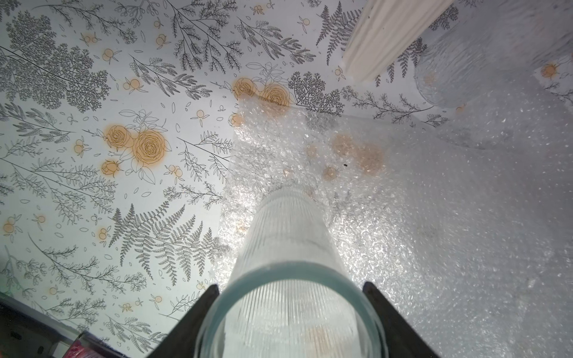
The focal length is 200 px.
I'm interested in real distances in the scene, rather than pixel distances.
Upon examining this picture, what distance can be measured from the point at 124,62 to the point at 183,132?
0.112 metres

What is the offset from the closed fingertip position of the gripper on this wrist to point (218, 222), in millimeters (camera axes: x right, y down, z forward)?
(-93, 1, 170)

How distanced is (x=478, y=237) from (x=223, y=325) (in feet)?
1.152

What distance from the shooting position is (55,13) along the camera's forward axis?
0.829 ft

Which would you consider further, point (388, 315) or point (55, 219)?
point (55, 219)

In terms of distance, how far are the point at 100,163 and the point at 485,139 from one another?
51.5cm

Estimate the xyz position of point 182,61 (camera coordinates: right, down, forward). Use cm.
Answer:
(-13.9, -14.4, 26.0)

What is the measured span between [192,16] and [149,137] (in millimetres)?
156

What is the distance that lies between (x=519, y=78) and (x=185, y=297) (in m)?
0.533

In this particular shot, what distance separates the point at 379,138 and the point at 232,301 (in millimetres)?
258

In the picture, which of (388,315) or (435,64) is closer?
(388,315)

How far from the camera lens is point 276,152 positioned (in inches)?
10.51

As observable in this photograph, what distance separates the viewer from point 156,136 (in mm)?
261

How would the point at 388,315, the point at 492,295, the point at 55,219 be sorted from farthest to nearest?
the point at 492,295
the point at 55,219
the point at 388,315

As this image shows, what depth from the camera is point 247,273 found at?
0.230ft

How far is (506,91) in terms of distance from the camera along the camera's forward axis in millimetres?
276

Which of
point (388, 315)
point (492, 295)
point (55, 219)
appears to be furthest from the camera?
point (492, 295)

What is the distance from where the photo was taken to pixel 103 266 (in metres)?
0.260

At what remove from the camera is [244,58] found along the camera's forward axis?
0.263 m

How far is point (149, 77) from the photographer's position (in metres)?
0.259

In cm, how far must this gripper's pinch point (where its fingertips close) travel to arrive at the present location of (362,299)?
3.4

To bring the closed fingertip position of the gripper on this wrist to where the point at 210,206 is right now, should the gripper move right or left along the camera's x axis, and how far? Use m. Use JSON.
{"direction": "left", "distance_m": 0.104}

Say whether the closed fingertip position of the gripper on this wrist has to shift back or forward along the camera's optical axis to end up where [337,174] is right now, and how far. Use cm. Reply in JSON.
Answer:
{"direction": "forward", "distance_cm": 17.5}

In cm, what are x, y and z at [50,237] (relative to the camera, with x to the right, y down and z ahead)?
(-30.6, 6.7, 25.7)

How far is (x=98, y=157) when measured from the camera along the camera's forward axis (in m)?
0.258

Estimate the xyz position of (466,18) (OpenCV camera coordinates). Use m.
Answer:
(0.240, -0.206, 0.272)
